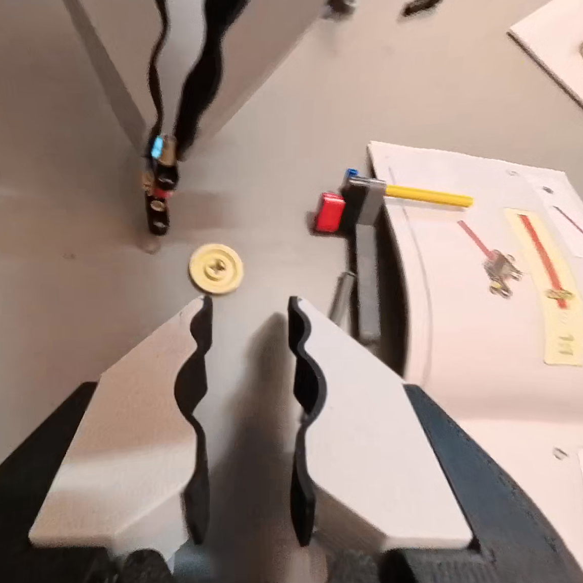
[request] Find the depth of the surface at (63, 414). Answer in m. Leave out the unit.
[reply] 0.078
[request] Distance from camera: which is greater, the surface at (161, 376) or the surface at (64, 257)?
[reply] surface at (64, 257)
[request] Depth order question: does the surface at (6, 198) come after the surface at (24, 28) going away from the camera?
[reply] No.
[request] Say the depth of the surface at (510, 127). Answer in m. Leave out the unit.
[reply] 0.234
